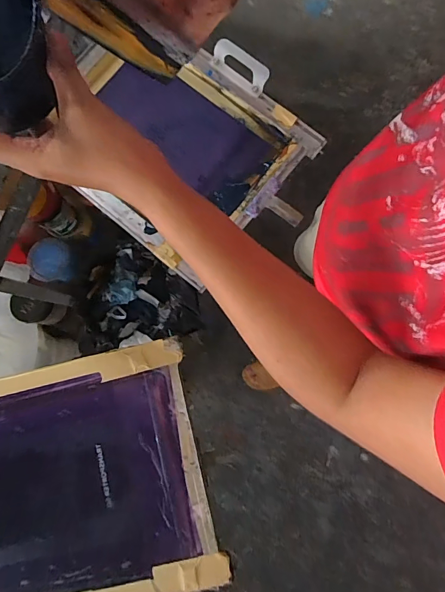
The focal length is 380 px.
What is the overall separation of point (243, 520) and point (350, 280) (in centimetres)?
110.6

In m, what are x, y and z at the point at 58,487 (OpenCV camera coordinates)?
(-0.269, 0.308, 0.635)

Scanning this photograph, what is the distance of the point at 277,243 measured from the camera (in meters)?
1.243

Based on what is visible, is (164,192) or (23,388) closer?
(164,192)

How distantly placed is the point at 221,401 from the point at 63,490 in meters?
0.705

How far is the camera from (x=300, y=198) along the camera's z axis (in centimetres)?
125.1

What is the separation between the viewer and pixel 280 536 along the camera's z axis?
3.973 ft

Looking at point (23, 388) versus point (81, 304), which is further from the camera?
point (81, 304)

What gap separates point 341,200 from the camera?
1.260 feet

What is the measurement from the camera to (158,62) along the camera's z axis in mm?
395

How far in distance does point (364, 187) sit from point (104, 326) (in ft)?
2.733

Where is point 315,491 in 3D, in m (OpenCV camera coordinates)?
(0.277, 0.586, 1.250)

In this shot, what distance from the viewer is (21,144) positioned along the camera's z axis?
250mm

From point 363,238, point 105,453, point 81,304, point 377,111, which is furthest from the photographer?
point 377,111

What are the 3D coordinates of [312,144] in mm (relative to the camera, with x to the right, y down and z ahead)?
(165, -285, 706)

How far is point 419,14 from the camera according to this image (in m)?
1.321

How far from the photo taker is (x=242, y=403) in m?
1.300

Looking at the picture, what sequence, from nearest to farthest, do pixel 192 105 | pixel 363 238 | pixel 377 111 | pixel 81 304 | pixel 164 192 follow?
pixel 164 192, pixel 363 238, pixel 192 105, pixel 81 304, pixel 377 111

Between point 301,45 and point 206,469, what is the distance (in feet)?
5.034

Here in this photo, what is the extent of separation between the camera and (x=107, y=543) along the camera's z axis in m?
0.628

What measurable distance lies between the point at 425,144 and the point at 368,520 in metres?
1.233

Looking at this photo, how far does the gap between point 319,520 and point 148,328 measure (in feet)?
2.544

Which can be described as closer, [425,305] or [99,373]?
[425,305]
